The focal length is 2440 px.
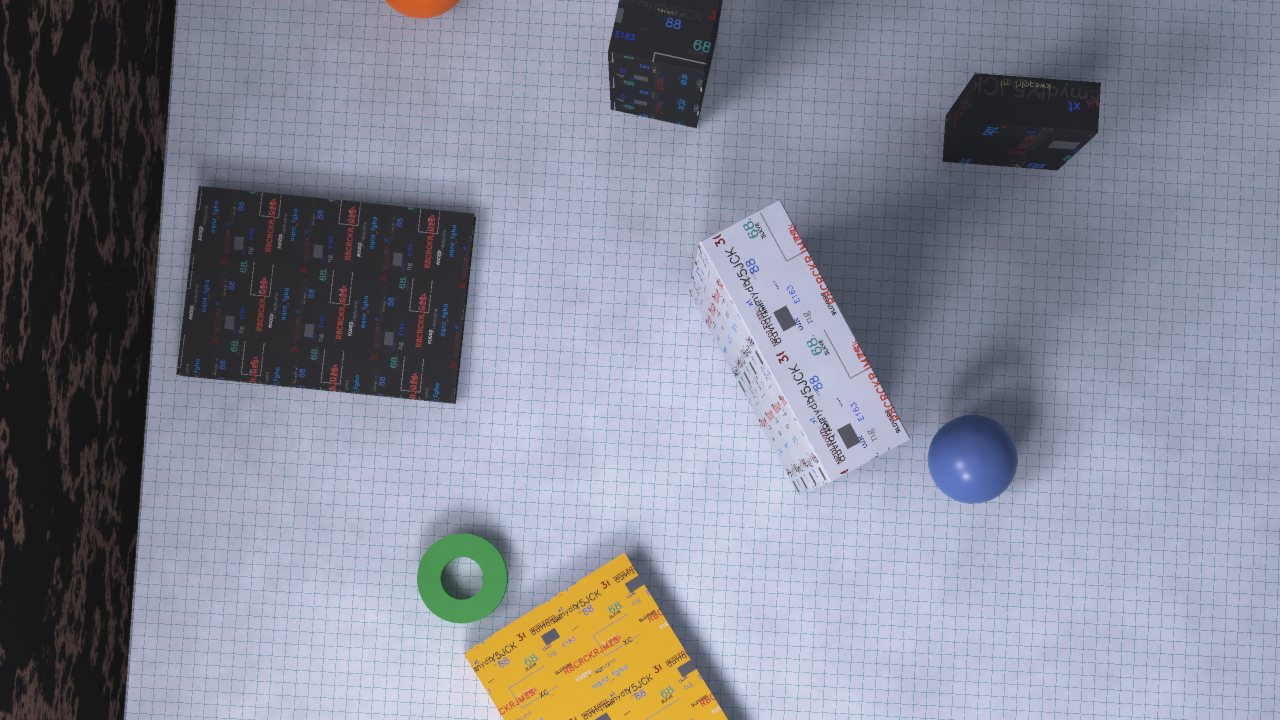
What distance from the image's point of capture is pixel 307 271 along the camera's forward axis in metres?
1.845

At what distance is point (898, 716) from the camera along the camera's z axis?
1835mm

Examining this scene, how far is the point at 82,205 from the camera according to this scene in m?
2.257

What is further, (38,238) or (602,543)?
(38,238)

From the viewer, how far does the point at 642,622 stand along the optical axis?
1820mm

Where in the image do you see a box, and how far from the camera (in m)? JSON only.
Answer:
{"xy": [792, 349], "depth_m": 1.561}

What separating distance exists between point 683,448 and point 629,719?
0.208 meters

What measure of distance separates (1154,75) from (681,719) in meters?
0.612

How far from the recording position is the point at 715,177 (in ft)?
6.133

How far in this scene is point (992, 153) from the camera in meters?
1.818

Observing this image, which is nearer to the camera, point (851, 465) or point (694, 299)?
point (851, 465)

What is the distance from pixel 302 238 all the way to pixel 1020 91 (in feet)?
1.803

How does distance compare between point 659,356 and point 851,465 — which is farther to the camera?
point 659,356

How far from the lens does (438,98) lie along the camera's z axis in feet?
6.149

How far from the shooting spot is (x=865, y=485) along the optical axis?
72.83 inches

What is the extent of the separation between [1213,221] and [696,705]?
0.541 m

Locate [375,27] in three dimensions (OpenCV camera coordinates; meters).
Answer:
(-0.204, -0.257, 1.879)

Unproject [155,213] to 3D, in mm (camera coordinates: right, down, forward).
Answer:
(-515, -156, 2590)
